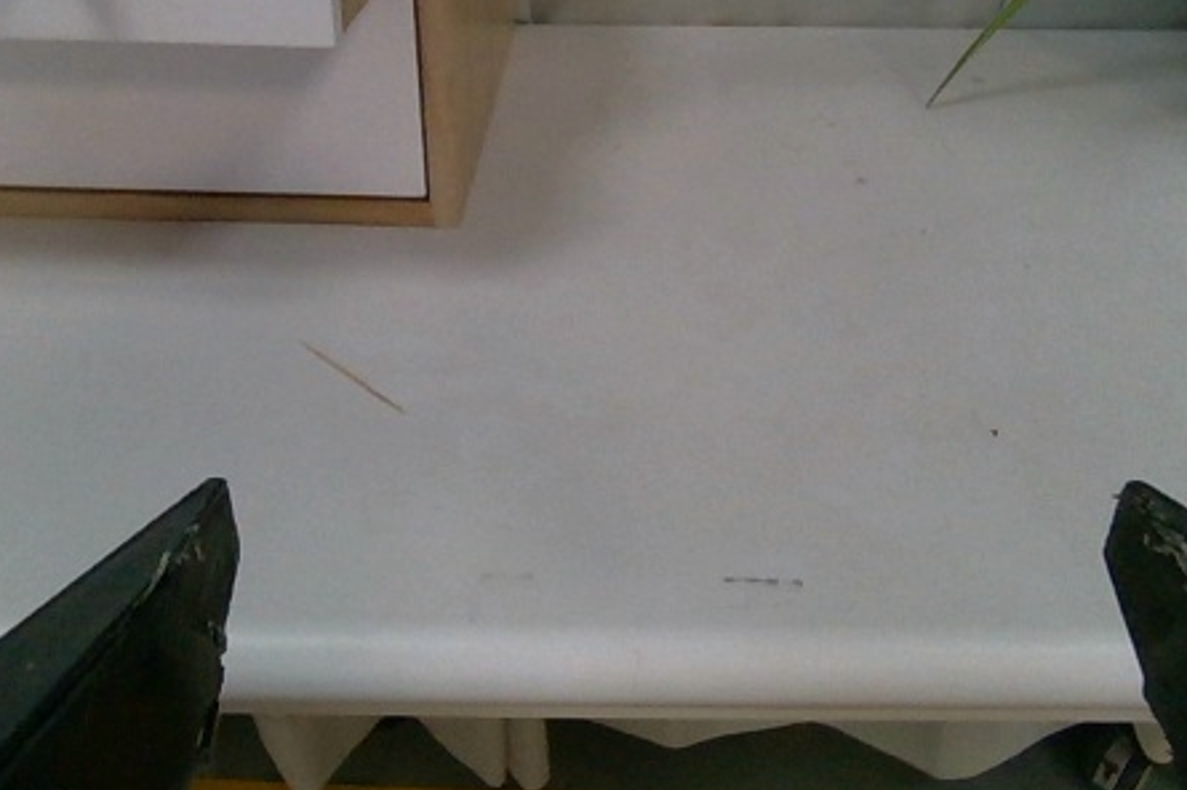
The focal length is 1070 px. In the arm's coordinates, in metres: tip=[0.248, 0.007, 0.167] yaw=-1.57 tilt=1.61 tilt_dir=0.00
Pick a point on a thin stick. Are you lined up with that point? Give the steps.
Thin stick: pixel (356, 377)
Spot straight below the gripper: below the image
Gap right in the image ≈ -0.080 m
Gap up in the image ≈ 0.219 m
Image right, in the arm's axes = (cos(yaw), sin(yaw)) = (cos(-1.57), sin(-1.57)) = (0.001, -1.000)
Image up, in the arm's axes = (-sin(yaw), cos(yaw)) = (1.000, 0.001)
Move = gap right · image right + gap up · image up = -0.080 · (0.001, -1.000) + 0.219 · (1.000, 0.001) = (0.219, 0.080) m
Target = tip + move = (0.248, 0.007) + (0.219, 0.080) = (0.467, 0.087) m
Distance to move = √(0.219² + 0.080²) = 0.233 m
Lined up (within 0.02 m)? 0.233 ≥ 0.02, so no
